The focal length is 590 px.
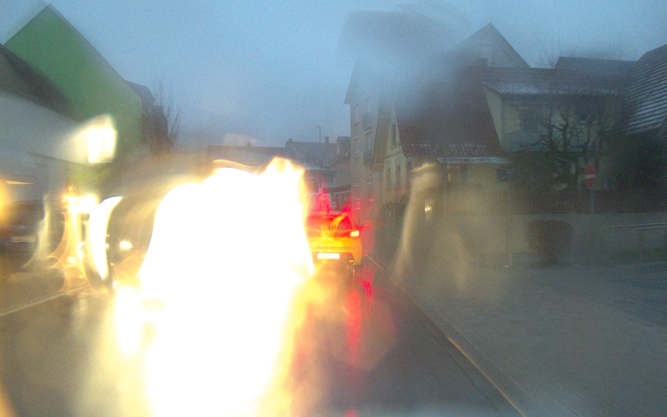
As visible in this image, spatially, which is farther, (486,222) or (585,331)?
(486,222)

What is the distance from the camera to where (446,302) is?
9.36 metres

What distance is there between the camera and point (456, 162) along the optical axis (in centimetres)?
2856

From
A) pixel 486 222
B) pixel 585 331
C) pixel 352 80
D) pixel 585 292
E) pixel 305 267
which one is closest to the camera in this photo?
pixel 585 331

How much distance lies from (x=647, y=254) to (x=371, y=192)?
106ft

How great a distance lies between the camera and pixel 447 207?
18.0 meters

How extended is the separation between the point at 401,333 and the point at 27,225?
844 centimetres

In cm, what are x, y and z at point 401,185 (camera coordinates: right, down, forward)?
(389, -126, 3373)

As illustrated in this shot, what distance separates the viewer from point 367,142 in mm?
46989

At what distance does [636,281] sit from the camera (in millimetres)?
10509

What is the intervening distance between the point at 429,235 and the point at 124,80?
2472 centimetres

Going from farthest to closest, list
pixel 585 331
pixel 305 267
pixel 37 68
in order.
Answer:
pixel 37 68 → pixel 305 267 → pixel 585 331

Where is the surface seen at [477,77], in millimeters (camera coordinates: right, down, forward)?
(8279, -7153, 33566)

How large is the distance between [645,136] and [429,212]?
1584cm

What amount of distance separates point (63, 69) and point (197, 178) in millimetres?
26127

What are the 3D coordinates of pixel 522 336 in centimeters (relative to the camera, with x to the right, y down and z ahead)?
(219, 142, 679)

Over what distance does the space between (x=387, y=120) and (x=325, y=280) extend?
77.2 feet

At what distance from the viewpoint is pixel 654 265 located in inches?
489

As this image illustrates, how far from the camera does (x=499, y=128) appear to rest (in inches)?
1213

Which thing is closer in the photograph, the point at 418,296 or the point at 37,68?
the point at 418,296

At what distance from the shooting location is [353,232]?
1319cm

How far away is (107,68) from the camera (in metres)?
37.8
